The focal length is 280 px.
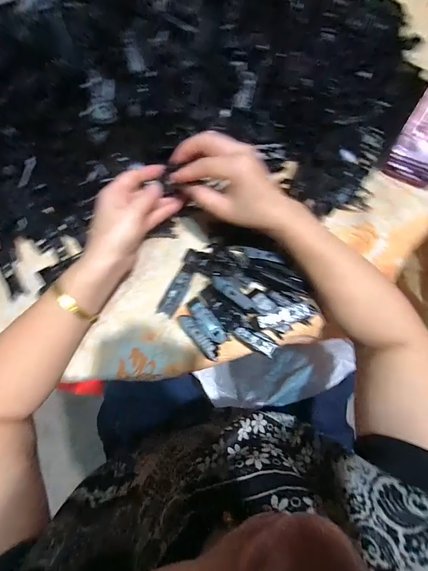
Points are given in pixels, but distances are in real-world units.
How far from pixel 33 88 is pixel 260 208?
0.912 ft

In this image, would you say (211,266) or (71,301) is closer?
(71,301)

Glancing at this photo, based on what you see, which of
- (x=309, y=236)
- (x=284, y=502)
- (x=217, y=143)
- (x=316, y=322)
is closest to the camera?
(x=284, y=502)

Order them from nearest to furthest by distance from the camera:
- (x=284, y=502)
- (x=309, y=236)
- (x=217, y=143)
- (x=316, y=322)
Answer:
1. (x=284, y=502)
2. (x=217, y=143)
3. (x=309, y=236)
4. (x=316, y=322)

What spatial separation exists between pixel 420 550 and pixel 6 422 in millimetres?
343

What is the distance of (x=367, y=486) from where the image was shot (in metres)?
0.210

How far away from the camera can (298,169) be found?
38.6 cm

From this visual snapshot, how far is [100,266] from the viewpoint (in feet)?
0.920

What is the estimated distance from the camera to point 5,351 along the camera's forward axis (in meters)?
0.275

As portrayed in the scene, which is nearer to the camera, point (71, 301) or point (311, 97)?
point (71, 301)

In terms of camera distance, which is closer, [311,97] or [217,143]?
[217,143]

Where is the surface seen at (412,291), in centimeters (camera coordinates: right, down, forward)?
(55.2, 1.6, 78.5)

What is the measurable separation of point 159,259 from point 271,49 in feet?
0.966

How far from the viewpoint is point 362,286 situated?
0.999ft

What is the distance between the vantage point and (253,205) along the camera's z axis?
0.281m

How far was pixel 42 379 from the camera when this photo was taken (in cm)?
29.2

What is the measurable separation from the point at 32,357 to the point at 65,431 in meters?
0.864

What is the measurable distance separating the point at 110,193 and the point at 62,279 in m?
0.100

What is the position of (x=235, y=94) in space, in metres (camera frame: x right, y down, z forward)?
(0.027, -0.235, 0.348)

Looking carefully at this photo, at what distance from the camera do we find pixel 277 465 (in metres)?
0.271

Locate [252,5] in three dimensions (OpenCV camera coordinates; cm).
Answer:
(4.6, -33.6, 34.1)

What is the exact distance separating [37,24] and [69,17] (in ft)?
0.113

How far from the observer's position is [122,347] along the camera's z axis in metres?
0.333
